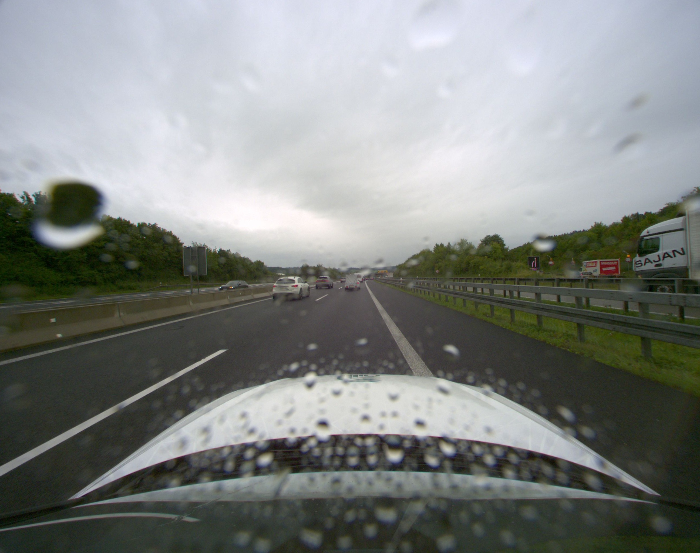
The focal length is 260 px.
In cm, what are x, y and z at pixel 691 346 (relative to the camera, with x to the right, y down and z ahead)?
(473, 98, 368)

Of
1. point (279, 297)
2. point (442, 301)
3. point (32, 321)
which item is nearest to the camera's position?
point (32, 321)

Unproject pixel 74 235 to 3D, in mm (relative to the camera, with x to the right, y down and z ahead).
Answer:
(-40238, -5585, 37537)

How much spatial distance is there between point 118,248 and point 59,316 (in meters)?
45.3

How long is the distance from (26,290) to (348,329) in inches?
1571

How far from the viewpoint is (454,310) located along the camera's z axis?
36.4 ft

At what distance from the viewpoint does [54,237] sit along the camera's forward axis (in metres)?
32.9

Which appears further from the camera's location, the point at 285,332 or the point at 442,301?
the point at 442,301

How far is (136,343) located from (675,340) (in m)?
10.1

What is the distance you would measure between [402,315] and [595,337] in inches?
217

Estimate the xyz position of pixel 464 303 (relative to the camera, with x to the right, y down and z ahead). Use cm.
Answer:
(598, 153, 1423)

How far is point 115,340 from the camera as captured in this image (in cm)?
672

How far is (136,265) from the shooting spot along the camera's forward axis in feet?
142

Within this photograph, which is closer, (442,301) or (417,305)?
(417,305)

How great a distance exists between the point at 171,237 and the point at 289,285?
5482 centimetres

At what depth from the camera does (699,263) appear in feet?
34.8

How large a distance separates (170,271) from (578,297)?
210ft

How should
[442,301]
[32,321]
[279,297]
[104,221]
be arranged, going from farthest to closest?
[104,221] → [279,297] → [442,301] → [32,321]

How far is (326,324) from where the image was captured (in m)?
8.35

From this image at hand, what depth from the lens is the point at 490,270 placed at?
43321mm

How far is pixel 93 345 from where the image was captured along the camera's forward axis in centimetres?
628

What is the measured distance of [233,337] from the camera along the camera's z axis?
6.69m
